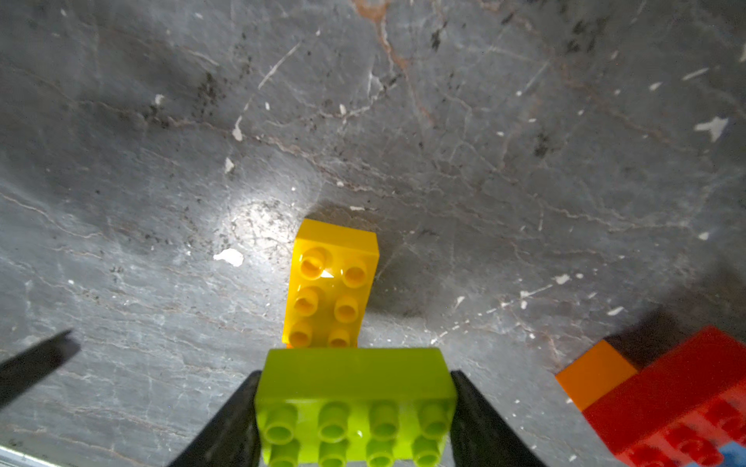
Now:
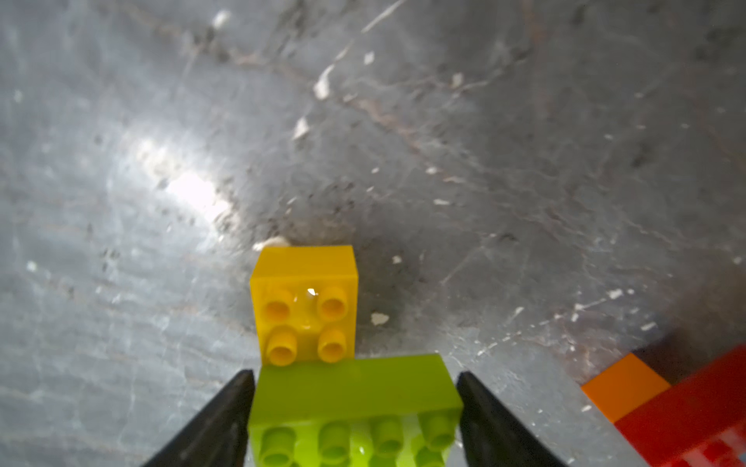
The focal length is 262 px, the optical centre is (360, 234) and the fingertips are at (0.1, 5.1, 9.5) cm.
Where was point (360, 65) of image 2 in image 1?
[262, 112]
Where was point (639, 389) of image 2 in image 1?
[608, 375]
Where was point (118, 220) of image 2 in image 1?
[118, 245]
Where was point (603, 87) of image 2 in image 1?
[479, 93]
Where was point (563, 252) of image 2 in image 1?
[489, 242]
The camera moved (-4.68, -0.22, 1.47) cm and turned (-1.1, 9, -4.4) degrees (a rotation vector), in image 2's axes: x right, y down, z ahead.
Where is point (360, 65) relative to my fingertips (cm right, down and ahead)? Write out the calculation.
In image 1: (262, 112)
Lens distortion: small
Without the rotation = (262, 112) rotated by (1.1, -9, 4.4) degrees = (222, 87)
Parallax in x = 222 - 360 = -138 px
Pixels from centre = 222 - 360 = -138 px
Depth = (focal length * move right - pixels from centre * move ahead) / parallax = (262 * (-4.68) - (-138) * 1.47) / (-138) = (-1226.16 - (-202.86)) / (-138) = -1023.3 / (-138) = 7.4 cm
Right of the camera: about 0.0 cm
Down from the camera: about -4.5 cm
From the fingertips = (right, down, depth) - fingertips = (0.0, -4.5, 7.4) - (0.1, 5.1, 9.5) = (-0.1, -9.6, -2.1) cm
Would the fingertips close on that exact spot? no
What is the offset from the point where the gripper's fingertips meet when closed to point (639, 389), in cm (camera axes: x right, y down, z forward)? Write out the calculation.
In image 1: (608, 375)
Lens distortion: small
Without the rotation = (608, 375) rotated by (1.1, -9, 4.4) degrees = (528, 367)
Parallax in x = 528 - 639 = -111 px
Pixels from centre = 528 - 360 = 168 px
Depth = (focal length * move right - pixels from centre * move ahead) / parallax = (262 * (-4.68) - 168 * 1.47) / (-111) = (-1226.16 - 246.96) / (-111) = -1473.12 / (-111) = 13.3 cm
Right of the camera: about 14.2 cm
Down from the camera: about 7.4 cm
From the fingertips = (right, down, depth) - fingertips = (14.2, 7.4, 13.3) - (0.1, 5.1, 9.5) = (14.1, 2.3, 3.8) cm
Would the fingertips close on that exact spot? no
